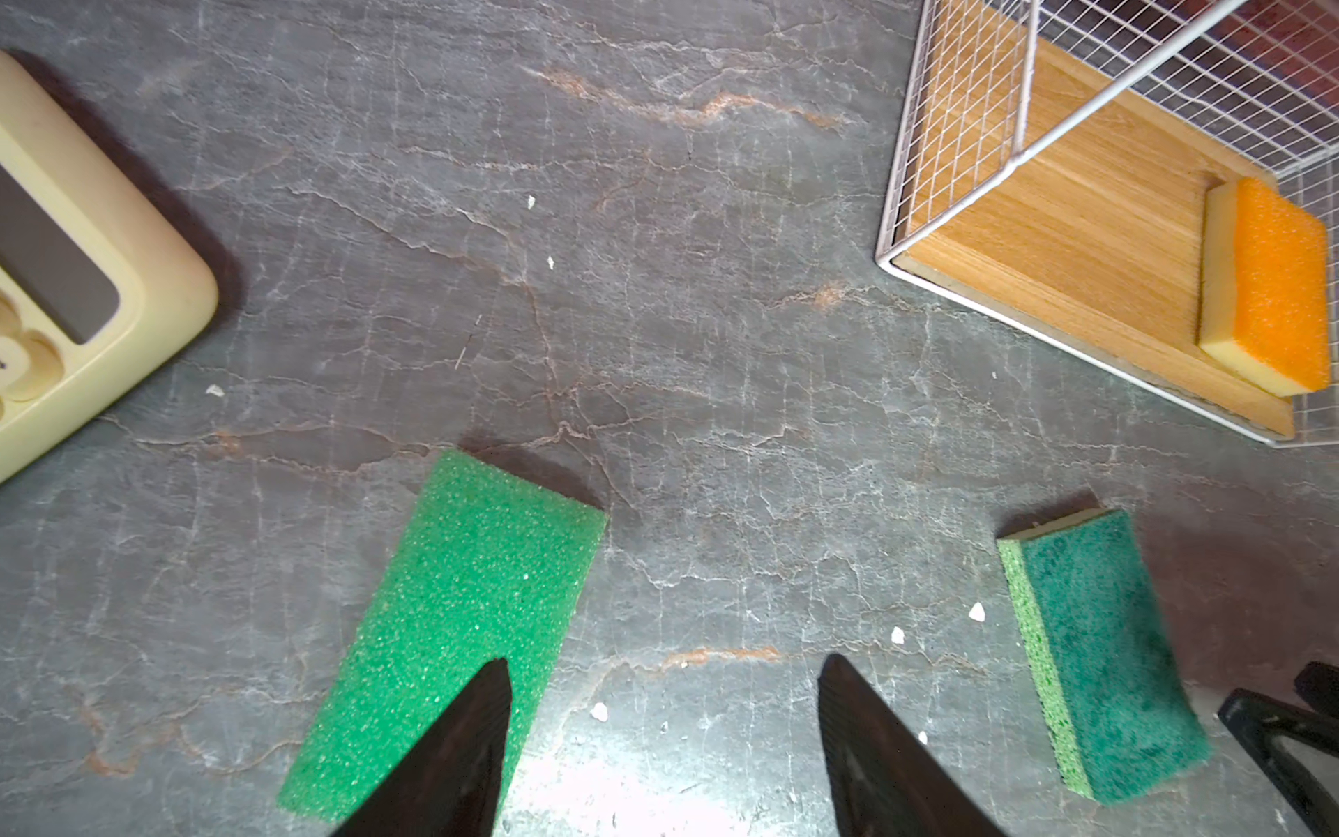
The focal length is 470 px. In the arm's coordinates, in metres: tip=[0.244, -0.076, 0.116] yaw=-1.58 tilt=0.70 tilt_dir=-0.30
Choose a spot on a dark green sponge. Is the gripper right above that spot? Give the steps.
Dark green sponge: pixel (1100, 653)
Where the gripper would land: (599, 599)
Gap right in the image ≈ 0.247 m
Gap up in the image ≈ -0.032 m
Image right, in the arm's axes = (cos(yaw), sin(yaw)) = (cos(-1.58), sin(-1.58)) = (-0.009, -1.000)
Image up, in the arm's axes = (-sin(yaw), cos(yaw)) = (1.000, -0.009)
Move = gap right · image right + gap up · image up = 0.247 · (-0.009, -1.000) + (-0.032) · (1.000, -0.009) = (-0.034, -0.247) m
Target = tip + move = (0.244, -0.076) + (-0.034, -0.247) = (0.210, -0.323) m
Distance to move = √((-0.034)² + (-0.247)²) = 0.249 m
Lined up (within 0.02 m)? 0.249 ≥ 0.02, so no
